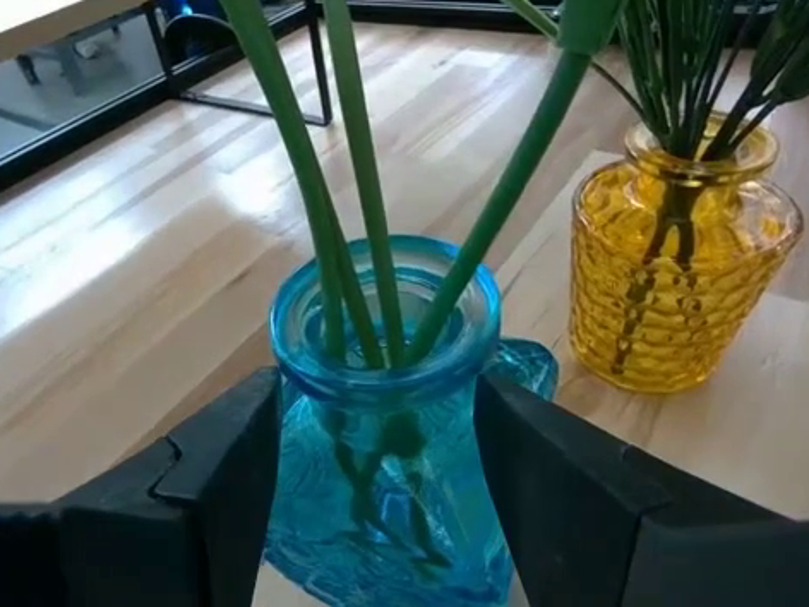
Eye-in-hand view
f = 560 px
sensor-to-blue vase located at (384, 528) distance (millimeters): 116
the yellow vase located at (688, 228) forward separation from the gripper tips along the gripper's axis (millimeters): 89
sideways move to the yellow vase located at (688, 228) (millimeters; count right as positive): +109
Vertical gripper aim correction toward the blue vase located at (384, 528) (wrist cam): down
